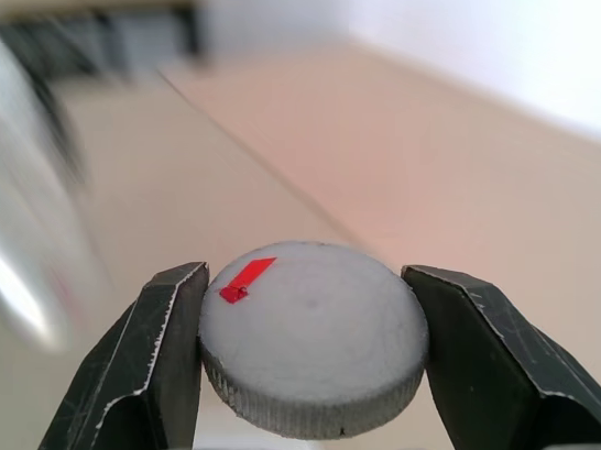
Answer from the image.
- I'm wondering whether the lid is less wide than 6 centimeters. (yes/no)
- yes
